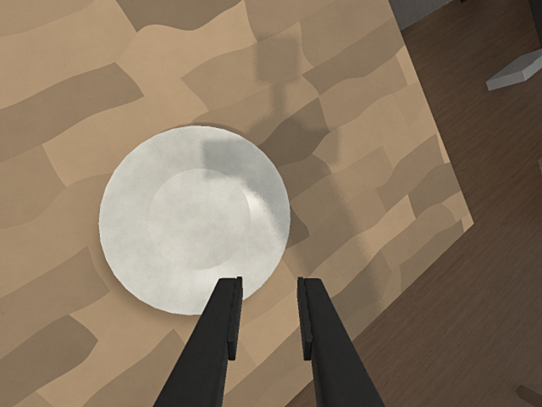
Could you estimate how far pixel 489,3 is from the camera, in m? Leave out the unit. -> 1.858
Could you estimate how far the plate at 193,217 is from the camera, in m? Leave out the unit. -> 0.333
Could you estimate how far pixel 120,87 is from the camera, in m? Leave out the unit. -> 0.302
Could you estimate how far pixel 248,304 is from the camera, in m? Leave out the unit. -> 0.367
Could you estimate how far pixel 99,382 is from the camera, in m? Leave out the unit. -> 0.309
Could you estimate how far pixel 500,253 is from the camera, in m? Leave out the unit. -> 2.027
